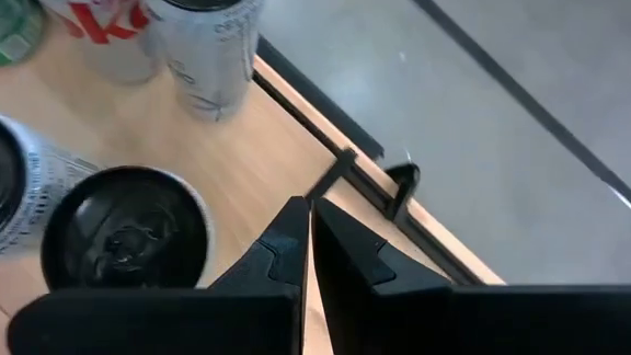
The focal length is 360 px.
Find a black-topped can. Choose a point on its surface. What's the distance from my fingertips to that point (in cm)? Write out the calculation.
Where the fingertips would meet: at (317, 216), depth: about 10.9 cm
Black-topped can: at (129, 233), depth: about 12.1 cm
Ahead = object depth - fingertip depth = 12.1 - 10.9 = 1.2 cm
Right of the fingertips: about -6.3 cm
Down from the fingertips: about 0.8 cm
Total distance = sqrt(ahead^2 + right^2 + down^2) = sqrt(1.2^2 + (-6.3)^2 + 0.8^2) = 6.5 cm
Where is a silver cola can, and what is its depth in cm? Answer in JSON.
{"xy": [6, 175], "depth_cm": 12.1}
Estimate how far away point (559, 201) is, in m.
1.441
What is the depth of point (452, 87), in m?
1.468
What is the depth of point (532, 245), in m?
1.389
